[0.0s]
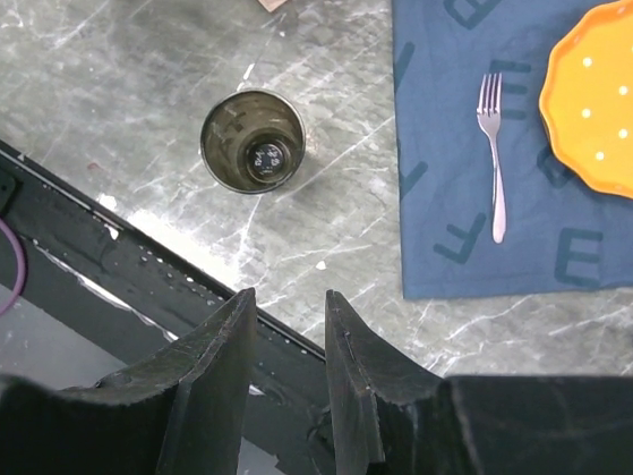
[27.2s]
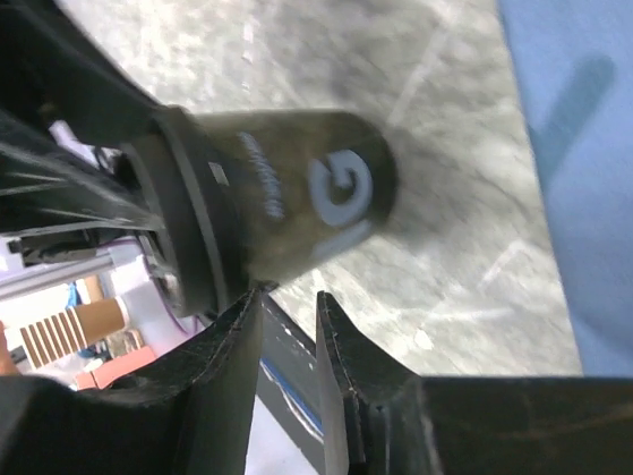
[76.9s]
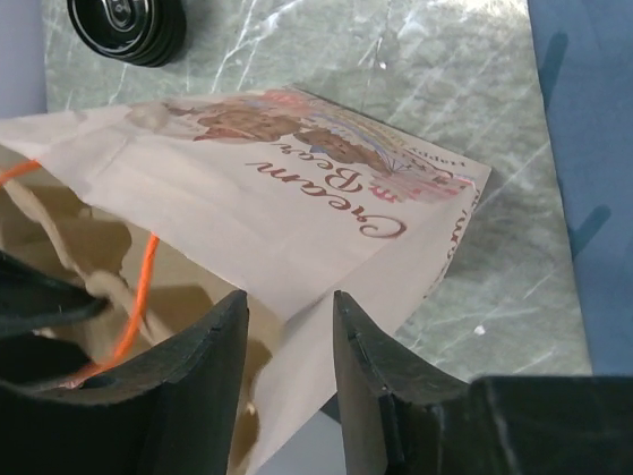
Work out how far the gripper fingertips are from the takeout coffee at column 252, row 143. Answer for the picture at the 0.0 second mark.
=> approximately 34.2 cm
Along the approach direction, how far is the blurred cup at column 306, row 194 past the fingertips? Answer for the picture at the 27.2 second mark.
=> approximately 3.9 cm
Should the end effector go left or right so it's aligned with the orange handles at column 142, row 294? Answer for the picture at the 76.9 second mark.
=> left
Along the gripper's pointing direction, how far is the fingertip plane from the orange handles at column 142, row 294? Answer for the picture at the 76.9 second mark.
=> approximately 2.5 cm
